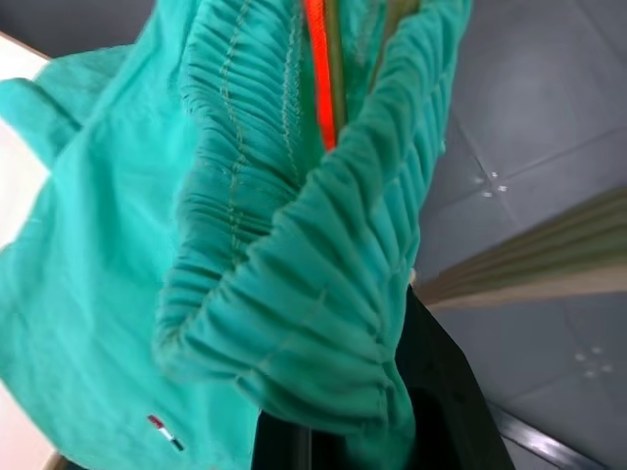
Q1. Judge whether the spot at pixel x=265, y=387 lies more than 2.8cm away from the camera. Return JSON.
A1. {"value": true}

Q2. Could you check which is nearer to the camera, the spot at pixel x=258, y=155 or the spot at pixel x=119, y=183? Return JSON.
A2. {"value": "spot at pixel x=258, y=155"}

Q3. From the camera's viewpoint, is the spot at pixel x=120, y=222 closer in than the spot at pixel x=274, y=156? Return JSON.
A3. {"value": false}

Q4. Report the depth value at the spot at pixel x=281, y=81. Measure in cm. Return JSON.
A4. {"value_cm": 11.1}

